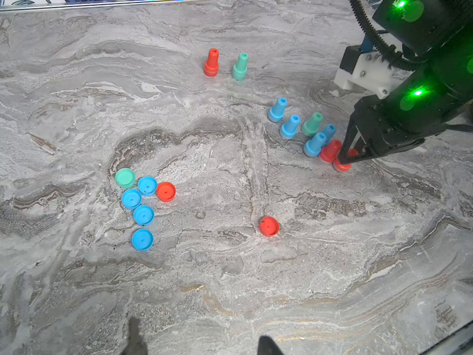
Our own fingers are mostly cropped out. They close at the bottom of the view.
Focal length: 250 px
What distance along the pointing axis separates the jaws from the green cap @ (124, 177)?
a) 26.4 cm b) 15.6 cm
a
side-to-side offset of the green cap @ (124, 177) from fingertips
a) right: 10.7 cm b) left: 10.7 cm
b
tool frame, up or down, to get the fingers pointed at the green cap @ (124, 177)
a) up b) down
b
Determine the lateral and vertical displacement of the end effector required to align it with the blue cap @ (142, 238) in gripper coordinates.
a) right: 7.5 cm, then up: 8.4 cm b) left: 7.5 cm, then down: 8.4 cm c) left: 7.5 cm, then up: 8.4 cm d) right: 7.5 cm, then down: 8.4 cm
b
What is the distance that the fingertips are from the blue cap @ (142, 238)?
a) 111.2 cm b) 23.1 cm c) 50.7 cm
b
